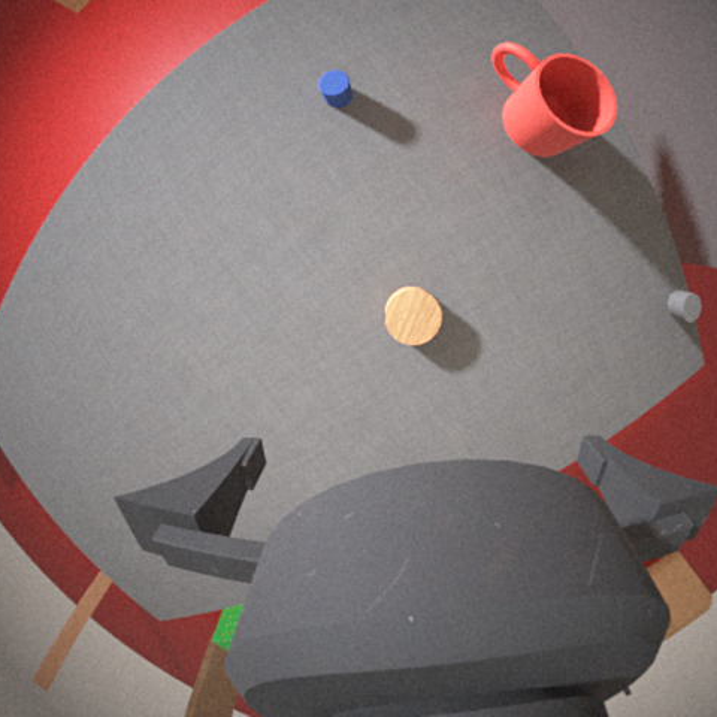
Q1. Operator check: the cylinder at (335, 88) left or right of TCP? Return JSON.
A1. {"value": "left"}

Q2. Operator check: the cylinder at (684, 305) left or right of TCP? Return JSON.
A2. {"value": "right"}

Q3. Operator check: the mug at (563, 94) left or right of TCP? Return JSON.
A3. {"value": "right"}

